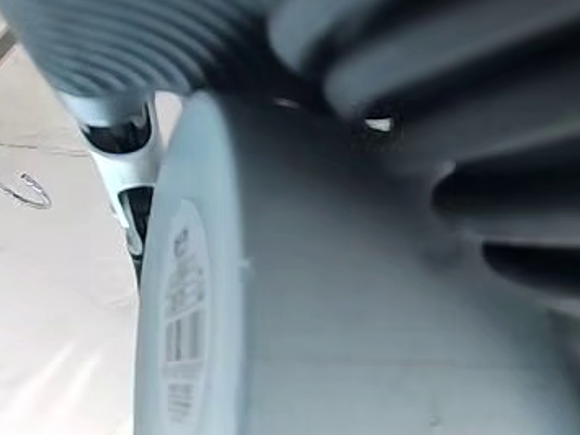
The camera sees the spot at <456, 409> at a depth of 7 cm.
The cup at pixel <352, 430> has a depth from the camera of 6 cm.
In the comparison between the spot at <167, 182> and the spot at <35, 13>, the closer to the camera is the spot at <35, 13>.
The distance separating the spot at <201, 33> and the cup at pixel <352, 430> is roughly 6 cm.
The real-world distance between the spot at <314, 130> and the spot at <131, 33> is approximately 3 cm.
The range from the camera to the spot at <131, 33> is 8 cm.
